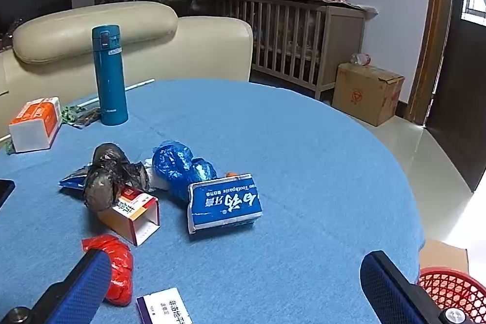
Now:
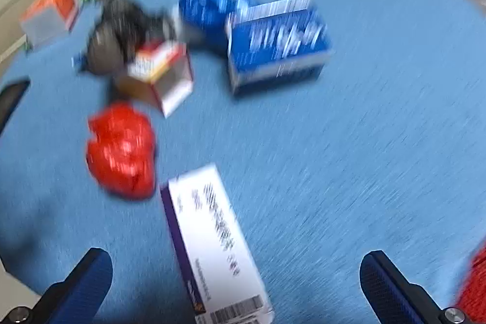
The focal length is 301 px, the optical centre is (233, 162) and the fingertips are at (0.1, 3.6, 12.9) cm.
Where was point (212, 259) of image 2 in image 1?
out of view
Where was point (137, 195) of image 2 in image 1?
[119, 303]
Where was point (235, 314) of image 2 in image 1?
out of view
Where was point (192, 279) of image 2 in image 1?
out of view
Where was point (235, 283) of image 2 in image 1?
out of view
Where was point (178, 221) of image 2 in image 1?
[152, 321]
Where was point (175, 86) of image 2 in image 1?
[146, 225]
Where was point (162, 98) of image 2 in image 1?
[136, 232]
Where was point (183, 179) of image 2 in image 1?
[154, 295]
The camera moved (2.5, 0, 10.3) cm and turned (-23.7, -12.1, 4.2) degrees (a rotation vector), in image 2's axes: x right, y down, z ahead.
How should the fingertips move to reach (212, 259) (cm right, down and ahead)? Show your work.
Same point in image 1: out of view, so can't triangulate
Depth by eye: about 16.9 cm
Right of the camera: about -1.2 cm
Down from the camera: about 5.6 cm
From the fingertips = (right, down, depth) - fingertips = (-1.2, 5.6, 16.9) - (0.1, 3.6, 12.9) = (-1.3, 2.0, 4.0) cm
Would the fingertips close on that exact spot? no
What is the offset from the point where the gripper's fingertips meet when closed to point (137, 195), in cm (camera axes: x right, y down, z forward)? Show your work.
Same point in image 1: (119, 303)
Lens distortion: too large to triangulate
Depth by eye: about 21.7 cm
Right of the camera: about -7.2 cm
Down from the camera: about 2.5 cm
From the fingertips = (right, down, depth) - fingertips = (-7.2, 2.5, 21.7) - (0.1, 3.6, 12.9) = (-7.3, -1.1, 8.8) cm
Would the fingertips close on that exact spot? no
